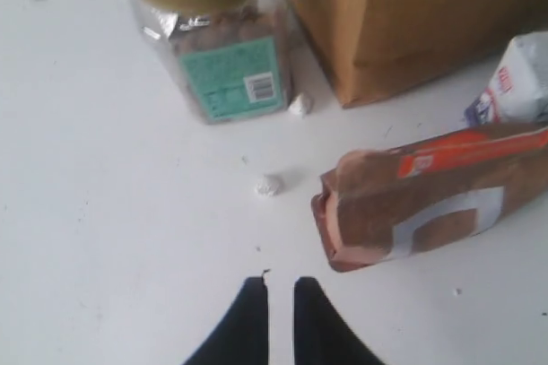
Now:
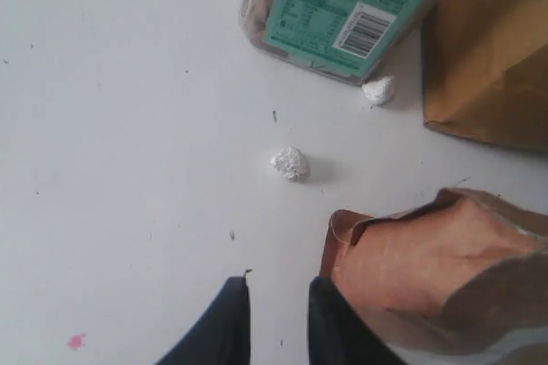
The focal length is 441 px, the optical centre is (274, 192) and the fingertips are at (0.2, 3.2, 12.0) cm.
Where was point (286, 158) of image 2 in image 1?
[262, 184]
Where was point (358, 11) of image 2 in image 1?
[248, 81]
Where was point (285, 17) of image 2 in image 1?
[213, 104]
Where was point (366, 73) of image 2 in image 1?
[283, 101]
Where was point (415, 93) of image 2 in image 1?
[328, 92]
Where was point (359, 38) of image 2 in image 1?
[261, 90]
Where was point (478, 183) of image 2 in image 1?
[399, 127]
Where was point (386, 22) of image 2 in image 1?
[268, 77]
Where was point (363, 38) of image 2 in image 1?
[264, 89]
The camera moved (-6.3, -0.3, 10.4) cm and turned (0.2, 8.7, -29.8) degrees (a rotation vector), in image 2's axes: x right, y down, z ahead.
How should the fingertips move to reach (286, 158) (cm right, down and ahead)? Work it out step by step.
In image 1: (262, 184)
Lens distortion: small
Without the rotation = (262, 184) rotated by (-0.2, -8.7, 29.8) degrees = (203, 163)
Parallax in x = 203 - 286 = -83 px
Pixels from centre = 203 - 274 = -71 px
Depth = (focal length · move right - pixels from centre · move ahead) / parallax = (441 · (-6.3) - (-71) · 10.4) / (-83) = (-2778.3 - (-738.4)) / (-83) = -2039.9 / (-83) = 24.6 cm
Right of the camera = (x - centre x) · depth / focal length = (286 - 274) · 24.6 / 441 = 0.7 cm
Down from the camera = (y - centre y) · depth / focal length = (158 - 192) · 24.6 / 441 = -1.9 cm
From the fingertips = (right, down, depth) - fingertips = (0.7, -1.9, 24.6) - (0.2, 3.2, 12.0) = (0.5, -5.1, 12.6) cm
Is that point where the fingertips would close? no
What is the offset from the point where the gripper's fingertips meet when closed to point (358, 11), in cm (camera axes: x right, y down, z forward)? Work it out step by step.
In image 1: (248, 81)
Lens distortion: small
Without the rotation = (248, 81) rotated by (-0.2, -8.7, 29.8) degrees = (242, 66)
Parallax in x = 242 - 358 = -116 px
Pixels from centre = 242 - 274 = -32 px
Depth = (focal length · move right - pixels from centre · move ahead) / parallax = (441 · (-6.3) - (-32) · 10.4) / (-116) = (-2778.3 - (-332.8)) / (-116) = -2445.5 / (-116) = 21.1 cm
Right of the camera = (x - centre x) · depth / focal length = (358 - 274) · 21.1 / 441 = 4.0 cm
Down from the camera = (y - centre y) · depth / focal length = (11 - 192) · 21.1 / 441 = -8.7 cm
From the fingertips = (right, down, depth) - fingertips = (4.0, -8.7, 21.1) - (0.2, 3.2, 12.0) = (3.8, -11.9, 9.1) cm
Is that point where the fingertips would close? no
